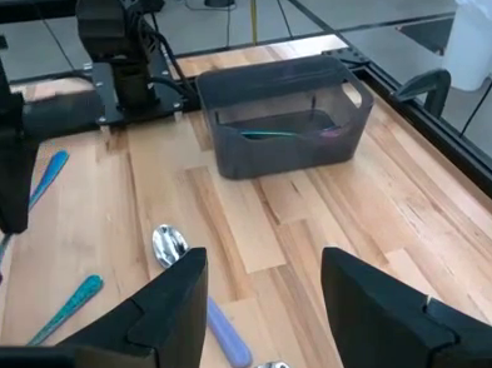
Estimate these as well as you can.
Suppose a check flags an error unless the teal handle @ (x=92, y=284) sits right of the gripper from the camera's view. Would the check pass?
No
If this photo were cropped to just its right half, would most of the teal handle @ (x=92, y=284) survive the crop?
No
